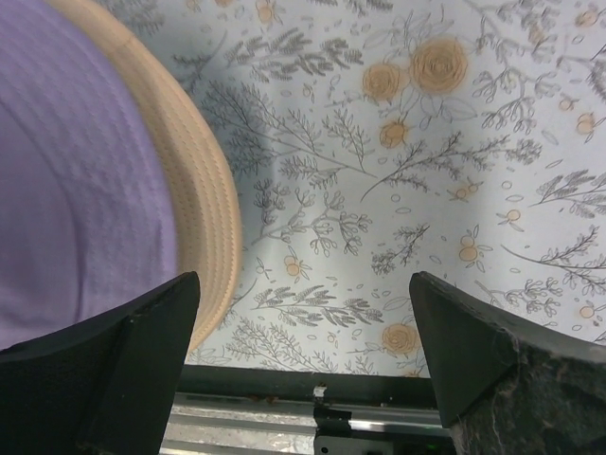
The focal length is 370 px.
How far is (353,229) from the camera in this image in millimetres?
298

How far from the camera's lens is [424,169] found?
27.9cm

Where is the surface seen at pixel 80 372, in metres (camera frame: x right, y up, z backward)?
(-0.045, -0.028, -0.073)

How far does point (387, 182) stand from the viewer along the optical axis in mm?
287

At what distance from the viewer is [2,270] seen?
0.426 ft

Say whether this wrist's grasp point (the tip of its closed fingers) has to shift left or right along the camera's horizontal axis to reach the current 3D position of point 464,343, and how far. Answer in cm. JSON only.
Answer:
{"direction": "right", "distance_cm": 4.4}

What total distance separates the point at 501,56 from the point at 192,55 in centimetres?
23.6

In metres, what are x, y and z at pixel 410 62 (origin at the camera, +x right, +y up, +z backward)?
(0.076, 0.124, -0.269)

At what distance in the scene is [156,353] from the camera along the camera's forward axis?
0.109 m

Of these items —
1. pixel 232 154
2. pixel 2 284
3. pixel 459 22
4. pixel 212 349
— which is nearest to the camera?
pixel 2 284

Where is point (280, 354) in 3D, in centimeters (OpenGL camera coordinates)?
(-2.3, -10.9, -33.0)

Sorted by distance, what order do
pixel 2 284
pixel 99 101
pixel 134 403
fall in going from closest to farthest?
pixel 134 403, pixel 2 284, pixel 99 101

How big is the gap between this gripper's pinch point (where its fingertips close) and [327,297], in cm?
16.8

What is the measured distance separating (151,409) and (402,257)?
8.87 inches

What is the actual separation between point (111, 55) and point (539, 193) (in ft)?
0.947

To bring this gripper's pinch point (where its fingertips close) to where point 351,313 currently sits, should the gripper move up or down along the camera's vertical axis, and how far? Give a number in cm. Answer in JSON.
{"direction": "down", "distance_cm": 4.9}

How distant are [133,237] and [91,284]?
2.8 centimetres

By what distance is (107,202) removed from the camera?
0.169 m

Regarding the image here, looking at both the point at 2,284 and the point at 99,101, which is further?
the point at 99,101

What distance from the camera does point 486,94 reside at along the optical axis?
26.2 centimetres

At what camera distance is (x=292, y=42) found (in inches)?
11.21

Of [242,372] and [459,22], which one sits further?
[242,372]

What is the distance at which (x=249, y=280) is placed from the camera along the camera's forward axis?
12.80 inches

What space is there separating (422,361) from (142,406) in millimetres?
255

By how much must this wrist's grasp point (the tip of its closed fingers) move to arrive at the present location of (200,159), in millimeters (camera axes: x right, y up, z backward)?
(-59, 59, -59)

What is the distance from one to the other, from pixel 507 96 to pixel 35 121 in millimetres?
283

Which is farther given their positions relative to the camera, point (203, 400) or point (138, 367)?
point (203, 400)
